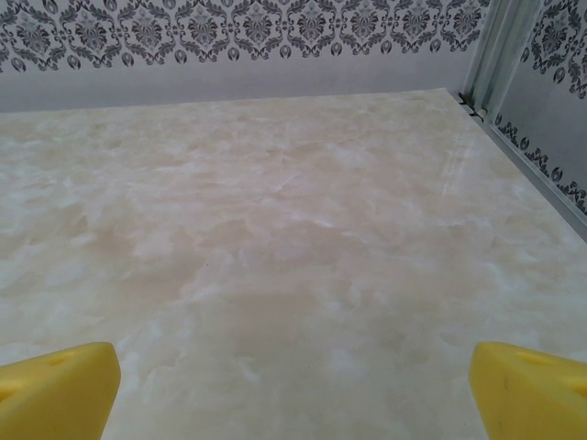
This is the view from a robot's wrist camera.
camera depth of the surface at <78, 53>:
15.2 in
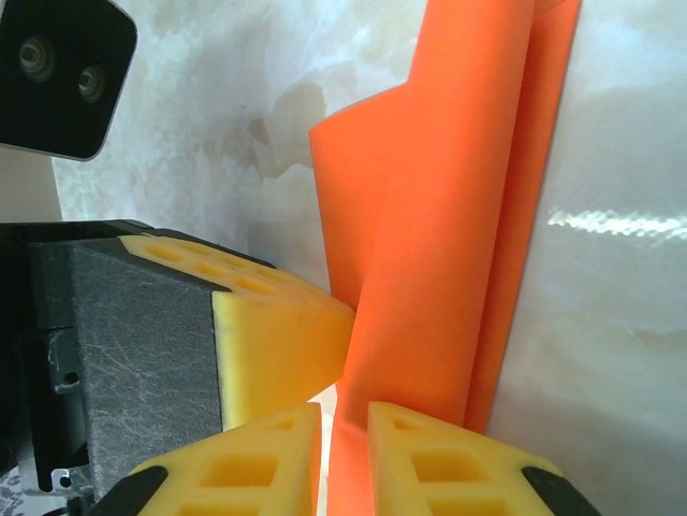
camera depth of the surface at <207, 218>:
6.8 in
